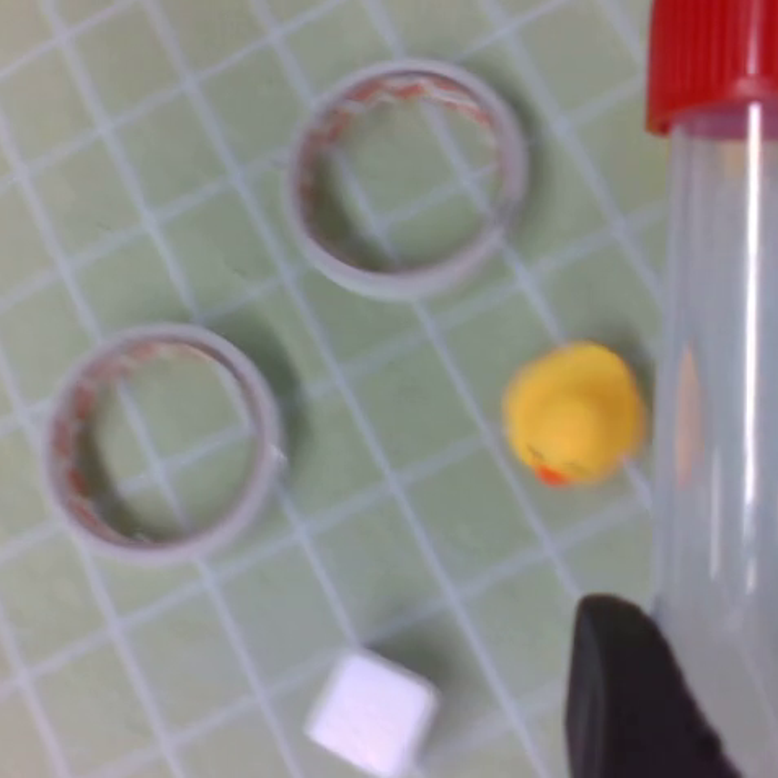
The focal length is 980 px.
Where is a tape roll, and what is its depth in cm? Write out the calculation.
Location: (121, 354)
Edge pixels: (46, 443), (282, 443)
Apparent size = 282 - 46 = 236 px
Real size: about 9.3 cm
Depth = focal length * real size / apparent size = 980 * 9.3 / 236 = 38.6 cm
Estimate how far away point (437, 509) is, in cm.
37.2
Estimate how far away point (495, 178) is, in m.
0.391
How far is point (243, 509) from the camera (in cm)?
36.9
